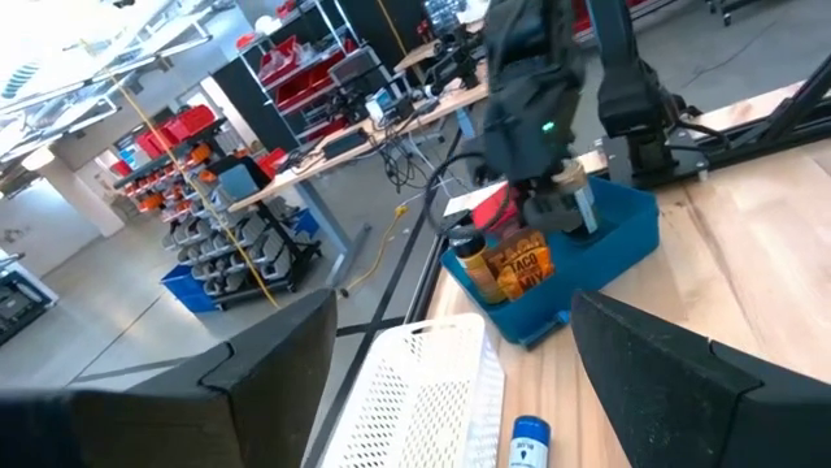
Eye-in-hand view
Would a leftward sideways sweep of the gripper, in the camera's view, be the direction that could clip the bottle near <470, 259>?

No.

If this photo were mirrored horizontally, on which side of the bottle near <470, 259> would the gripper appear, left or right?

Right.

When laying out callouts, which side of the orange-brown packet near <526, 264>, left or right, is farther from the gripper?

Right.

